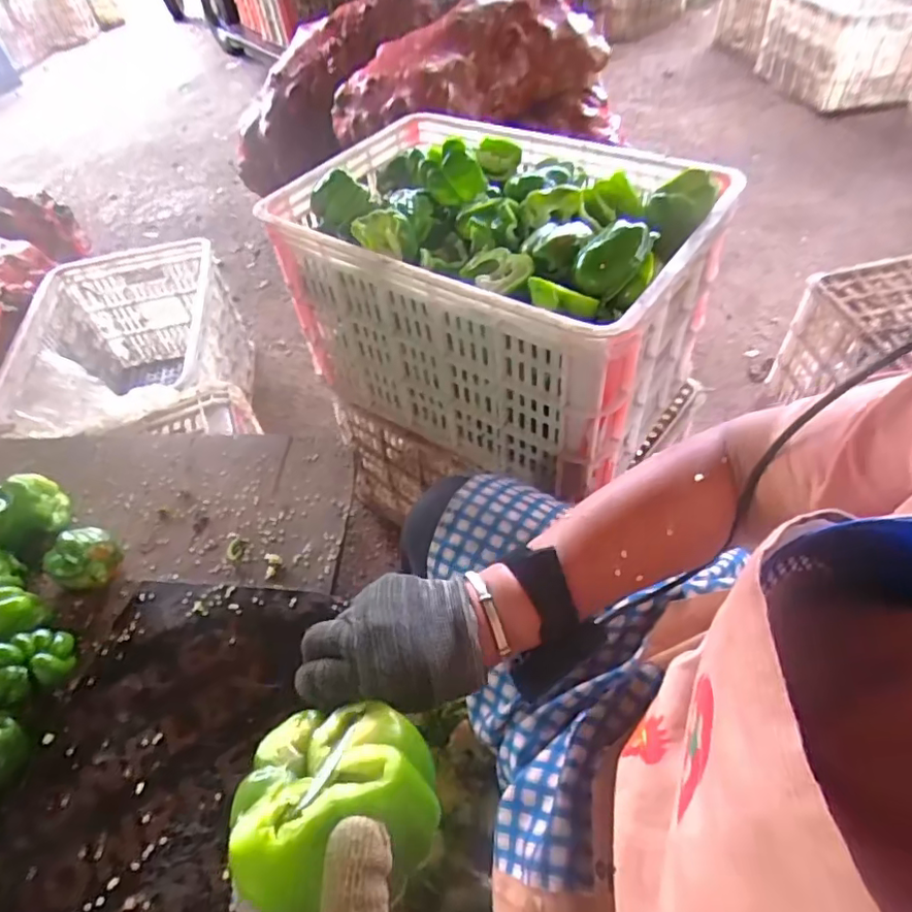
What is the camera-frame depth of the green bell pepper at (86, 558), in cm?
63.8
